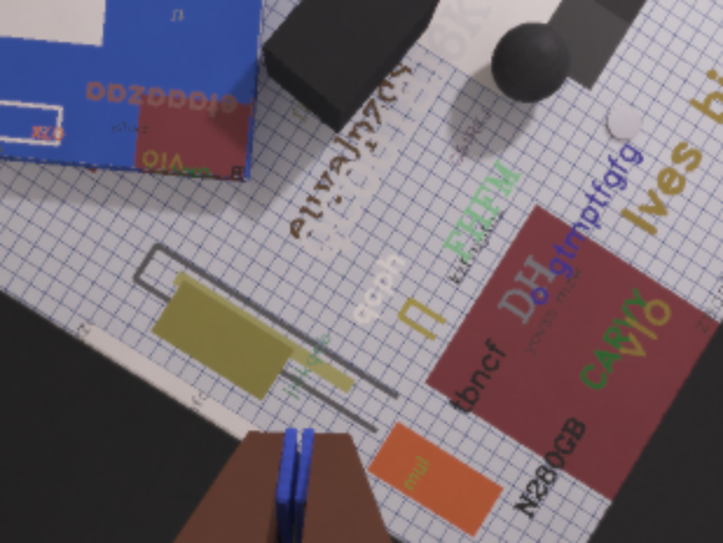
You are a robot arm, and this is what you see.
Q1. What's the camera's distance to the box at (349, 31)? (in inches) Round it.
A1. Roughly 14 inches.

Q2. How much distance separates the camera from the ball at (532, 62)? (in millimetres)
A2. Roughly 358 millimetres.

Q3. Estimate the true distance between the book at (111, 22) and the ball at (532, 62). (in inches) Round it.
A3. Roughly 8 inches.

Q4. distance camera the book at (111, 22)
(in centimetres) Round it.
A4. Roughly 37 centimetres.

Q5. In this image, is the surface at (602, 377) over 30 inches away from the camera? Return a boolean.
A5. False

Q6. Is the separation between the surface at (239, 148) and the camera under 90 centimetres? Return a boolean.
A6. True

